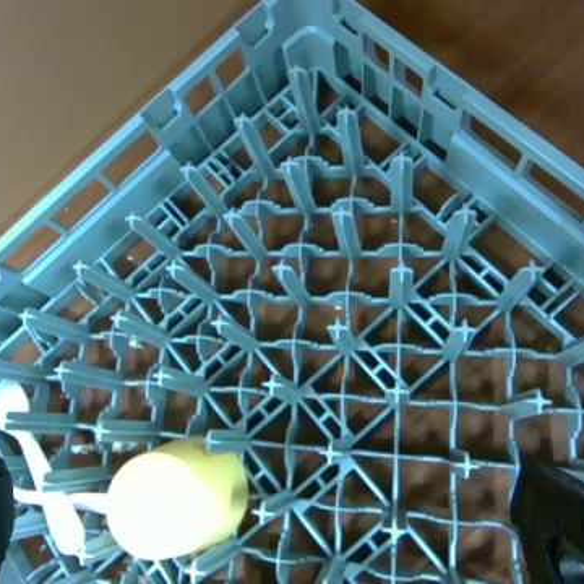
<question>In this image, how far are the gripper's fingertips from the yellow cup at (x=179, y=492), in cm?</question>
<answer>Something like 21.9 cm.</answer>
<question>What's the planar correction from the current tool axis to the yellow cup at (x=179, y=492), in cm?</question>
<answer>The gripper should go 4.7 cm left and 15.3 cm down.</answer>
